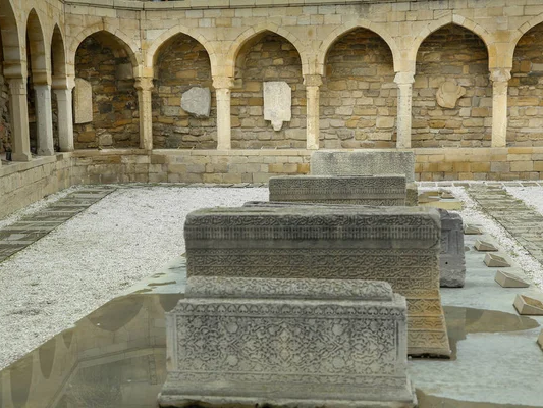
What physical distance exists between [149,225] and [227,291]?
6.60 meters

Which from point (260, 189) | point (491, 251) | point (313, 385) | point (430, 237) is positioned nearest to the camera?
point (313, 385)

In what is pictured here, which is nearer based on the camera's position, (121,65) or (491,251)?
(491,251)

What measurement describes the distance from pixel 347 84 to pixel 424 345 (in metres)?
11.5

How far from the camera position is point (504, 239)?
8141 millimetres

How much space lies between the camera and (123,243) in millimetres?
8672

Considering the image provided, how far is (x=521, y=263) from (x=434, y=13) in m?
7.86

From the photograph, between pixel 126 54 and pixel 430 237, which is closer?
pixel 430 237

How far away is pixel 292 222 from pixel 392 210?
0.58m

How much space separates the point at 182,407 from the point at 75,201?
9120 millimetres

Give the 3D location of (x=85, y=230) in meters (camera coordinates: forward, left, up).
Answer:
(9.56, 2.41, -0.34)

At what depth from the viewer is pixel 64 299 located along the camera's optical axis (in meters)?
6.10

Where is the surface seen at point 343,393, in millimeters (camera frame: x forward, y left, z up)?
(3255, -320, -835)

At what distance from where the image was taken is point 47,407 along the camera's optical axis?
3.43 meters

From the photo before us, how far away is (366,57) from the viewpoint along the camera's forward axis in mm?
14936

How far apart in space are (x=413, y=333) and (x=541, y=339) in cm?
77

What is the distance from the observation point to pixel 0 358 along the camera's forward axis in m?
4.52

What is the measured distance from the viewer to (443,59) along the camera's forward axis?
48.3 feet

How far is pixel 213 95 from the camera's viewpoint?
1551 cm

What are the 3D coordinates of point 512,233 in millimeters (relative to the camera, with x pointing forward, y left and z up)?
(8429, -2769, -333)

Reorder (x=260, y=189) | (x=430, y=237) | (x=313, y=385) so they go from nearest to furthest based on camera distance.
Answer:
1. (x=313, y=385)
2. (x=430, y=237)
3. (x=260, y=189)

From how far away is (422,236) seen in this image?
4.00m

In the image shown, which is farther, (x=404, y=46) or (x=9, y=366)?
(x=404, y=46)
